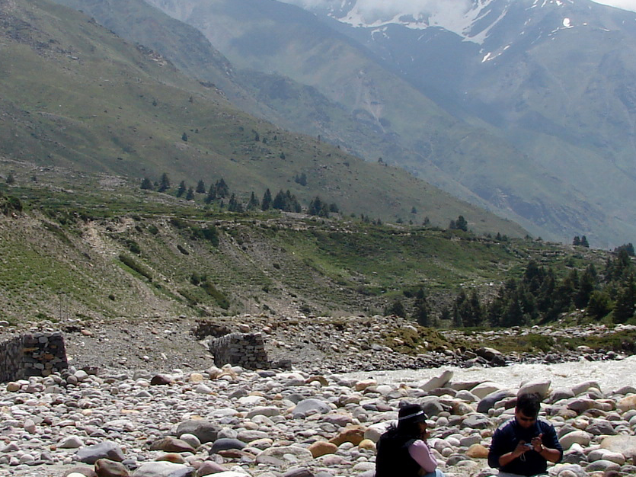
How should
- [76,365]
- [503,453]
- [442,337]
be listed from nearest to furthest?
[503,453], [76,365], [442,337]

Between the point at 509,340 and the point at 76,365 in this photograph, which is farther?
the point at 509,340

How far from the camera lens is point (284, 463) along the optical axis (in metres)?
15.8

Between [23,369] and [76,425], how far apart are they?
9.53 m

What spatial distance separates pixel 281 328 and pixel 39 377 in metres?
14.4

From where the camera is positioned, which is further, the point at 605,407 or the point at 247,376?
the point at 247,376

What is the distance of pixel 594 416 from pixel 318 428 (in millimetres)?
6450

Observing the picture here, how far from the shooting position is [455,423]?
20.4 meters

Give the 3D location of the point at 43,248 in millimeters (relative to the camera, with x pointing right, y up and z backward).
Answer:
(-24736, -868, -76462)

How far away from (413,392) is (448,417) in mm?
5113

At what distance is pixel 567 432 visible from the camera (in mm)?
17984

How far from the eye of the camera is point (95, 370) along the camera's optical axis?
29.9 meters

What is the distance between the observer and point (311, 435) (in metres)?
18.9

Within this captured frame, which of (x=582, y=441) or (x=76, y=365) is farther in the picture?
(x=76, y=365)

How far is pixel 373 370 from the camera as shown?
37.7 meters

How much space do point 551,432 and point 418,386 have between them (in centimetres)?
1523

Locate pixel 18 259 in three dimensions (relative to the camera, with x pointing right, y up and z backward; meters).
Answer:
(-24.46, -1.72, -69.36)

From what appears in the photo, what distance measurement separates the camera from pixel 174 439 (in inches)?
683

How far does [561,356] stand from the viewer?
4512 centimetres

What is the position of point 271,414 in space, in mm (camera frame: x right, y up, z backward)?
(-1158, -4267, -21205)

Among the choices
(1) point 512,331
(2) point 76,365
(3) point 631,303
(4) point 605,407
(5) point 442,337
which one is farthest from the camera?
(3) point 631,303

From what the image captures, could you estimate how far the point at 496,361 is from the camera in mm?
43348

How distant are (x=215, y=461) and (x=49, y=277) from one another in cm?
5720
